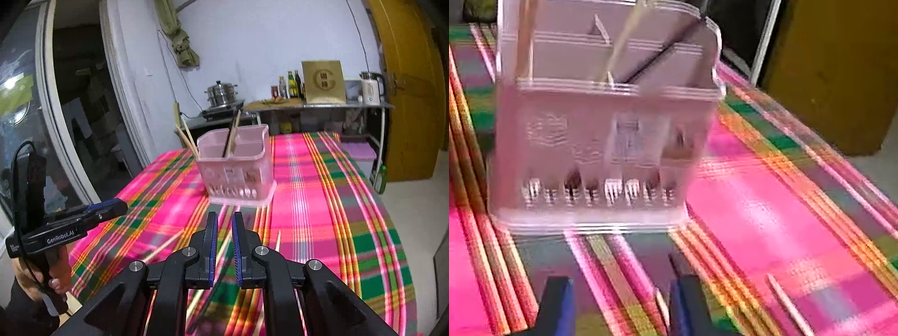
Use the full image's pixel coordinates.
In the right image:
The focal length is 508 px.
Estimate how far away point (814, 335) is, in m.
0.301
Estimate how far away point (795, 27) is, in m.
1.564
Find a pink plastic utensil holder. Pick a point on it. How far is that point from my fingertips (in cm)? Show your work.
Where the fingertips would meet: pixel (617, 292), depth ≈ 13.1 cm
Pink plastic utensil holder: pixel (606, 141), depth ≈ 31.8 cm
Ahead = object depth - fingertip depth = 31.8 - 13.1 = 18.7 cm
Right of the fingertips ≈ -0.8 cm
Down from the fingertips ≈ -4.7 cm
Straight-line distance = sqrt(ahead^2 + right^2 + down^2) = sqrt(18.7^2 + (-0.8)^2 + (-4.7)^2) = 19.3 cm
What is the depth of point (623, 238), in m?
0.351
